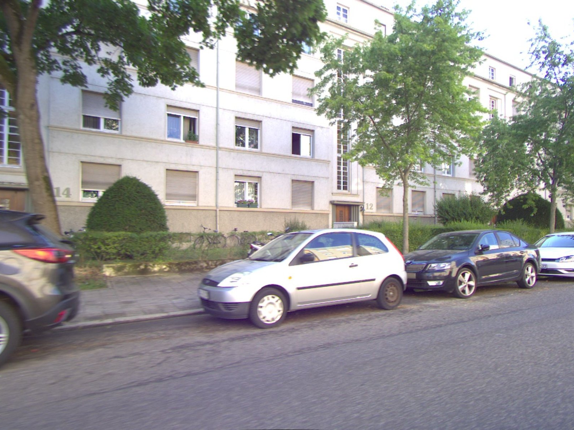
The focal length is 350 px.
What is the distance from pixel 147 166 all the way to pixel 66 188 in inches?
136

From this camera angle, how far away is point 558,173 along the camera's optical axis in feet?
64.7

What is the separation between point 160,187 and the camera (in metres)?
16.9

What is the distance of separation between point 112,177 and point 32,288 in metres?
13.7

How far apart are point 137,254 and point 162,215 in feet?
8.70

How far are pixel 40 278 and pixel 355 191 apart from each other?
2115 cm

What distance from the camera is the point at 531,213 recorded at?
24345mm

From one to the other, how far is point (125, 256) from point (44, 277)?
619 cm

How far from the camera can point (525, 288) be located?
890cm

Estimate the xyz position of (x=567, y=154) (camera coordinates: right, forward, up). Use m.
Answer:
(14.70, 18.62, 3.05)

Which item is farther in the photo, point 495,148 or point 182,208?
point 495,148

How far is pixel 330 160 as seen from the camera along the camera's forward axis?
22409mm

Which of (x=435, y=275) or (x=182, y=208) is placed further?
(x=182, y=208)

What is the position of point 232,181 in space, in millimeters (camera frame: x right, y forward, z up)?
(-2914, 18843, 1713)

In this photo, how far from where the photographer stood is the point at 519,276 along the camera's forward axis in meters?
8.68

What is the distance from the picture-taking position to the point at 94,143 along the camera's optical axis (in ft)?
50.6

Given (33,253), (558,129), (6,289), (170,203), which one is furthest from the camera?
(558,129)

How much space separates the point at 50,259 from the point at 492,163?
71.8ft

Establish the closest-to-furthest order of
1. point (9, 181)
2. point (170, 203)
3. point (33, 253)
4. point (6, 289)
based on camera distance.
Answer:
point (6, 289) → point (33, 253) → point (9, 181) → point (170, 203)

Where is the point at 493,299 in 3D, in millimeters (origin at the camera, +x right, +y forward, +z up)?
(4396, 7516, -1722)

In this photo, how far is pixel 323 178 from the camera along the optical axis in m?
21.9

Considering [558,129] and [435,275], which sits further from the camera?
[558,129]

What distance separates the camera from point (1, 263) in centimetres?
356
